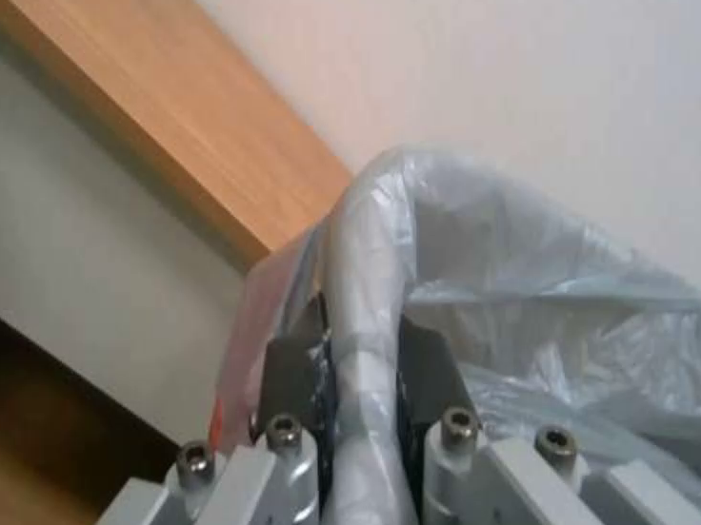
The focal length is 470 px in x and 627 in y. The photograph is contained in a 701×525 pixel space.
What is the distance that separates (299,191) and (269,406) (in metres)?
0.321

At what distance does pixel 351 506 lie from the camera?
9.8 centimetres

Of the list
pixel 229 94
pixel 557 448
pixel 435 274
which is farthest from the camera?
pixel 229 94

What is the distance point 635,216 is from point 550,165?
165 mm

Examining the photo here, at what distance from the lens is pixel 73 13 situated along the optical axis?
0.923 ft

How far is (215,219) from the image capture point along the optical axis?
0.966 ft

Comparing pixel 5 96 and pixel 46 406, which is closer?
pixel 5 96

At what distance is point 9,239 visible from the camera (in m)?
0.293

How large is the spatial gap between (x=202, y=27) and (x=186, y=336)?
11.25 inches

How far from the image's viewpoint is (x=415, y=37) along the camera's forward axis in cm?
60.5

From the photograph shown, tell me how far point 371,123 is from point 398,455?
1.831 feet

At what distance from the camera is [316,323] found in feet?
0.428

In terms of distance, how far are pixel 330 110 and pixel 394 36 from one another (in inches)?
4.20

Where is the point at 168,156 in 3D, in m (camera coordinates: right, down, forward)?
(-0.110, -0.048, 0.274)

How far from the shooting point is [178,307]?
0.329m

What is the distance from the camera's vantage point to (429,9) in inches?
23.42

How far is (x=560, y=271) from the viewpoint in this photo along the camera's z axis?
19.0cm

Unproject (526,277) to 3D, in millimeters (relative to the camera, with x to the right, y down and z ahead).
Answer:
(69, 5, 188)

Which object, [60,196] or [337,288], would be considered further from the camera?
[60,196]

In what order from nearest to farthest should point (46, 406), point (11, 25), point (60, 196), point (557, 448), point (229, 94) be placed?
point (557, 448)
point (11, 25)
point (60, 196)
point (229, 94)
point (46, 406)

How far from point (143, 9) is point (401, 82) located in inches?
13.31

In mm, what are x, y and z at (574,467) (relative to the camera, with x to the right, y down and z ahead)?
(43, 30, 91)

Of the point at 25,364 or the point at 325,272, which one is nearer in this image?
the point at 325,272
